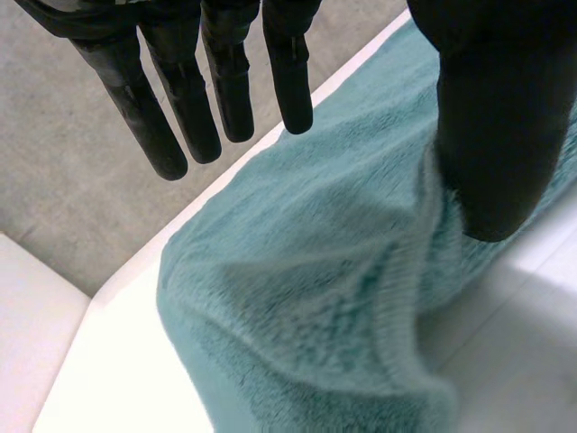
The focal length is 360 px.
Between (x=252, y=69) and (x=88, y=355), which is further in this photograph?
(x=252, y=69)

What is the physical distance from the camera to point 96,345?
38.6cm

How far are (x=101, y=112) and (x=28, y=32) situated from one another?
0.132 metres

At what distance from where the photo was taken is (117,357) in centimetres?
32.9

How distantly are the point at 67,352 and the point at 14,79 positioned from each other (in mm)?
384

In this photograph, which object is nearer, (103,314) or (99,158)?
(103,314)

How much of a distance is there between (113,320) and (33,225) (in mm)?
256

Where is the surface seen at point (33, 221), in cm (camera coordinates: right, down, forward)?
(-39.6, 0.3, 54.4)

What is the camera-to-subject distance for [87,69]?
51.9 centimetres

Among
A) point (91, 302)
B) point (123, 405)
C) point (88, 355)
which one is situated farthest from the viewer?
point (91, 302)

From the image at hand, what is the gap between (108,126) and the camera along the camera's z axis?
54.7 centimetres

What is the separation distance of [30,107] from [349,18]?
0.533 metres

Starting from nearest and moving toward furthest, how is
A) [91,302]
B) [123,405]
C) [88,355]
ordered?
1. [123,405]
2. [88,355]
3. [91,302]

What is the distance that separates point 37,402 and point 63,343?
10.4 cm

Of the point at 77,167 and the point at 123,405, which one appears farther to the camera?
the point at 77,167

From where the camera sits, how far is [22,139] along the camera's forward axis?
20.28 inches

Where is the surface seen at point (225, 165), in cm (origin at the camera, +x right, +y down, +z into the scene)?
(-11.0, -9.4, 61.4)

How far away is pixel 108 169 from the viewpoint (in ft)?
1.838

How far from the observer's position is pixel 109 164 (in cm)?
55.9

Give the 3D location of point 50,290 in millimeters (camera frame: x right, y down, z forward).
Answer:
(-345, 103, 505)

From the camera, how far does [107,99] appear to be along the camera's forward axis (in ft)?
1.765

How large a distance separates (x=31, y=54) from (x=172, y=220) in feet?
1.006

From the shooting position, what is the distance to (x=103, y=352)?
359 mm
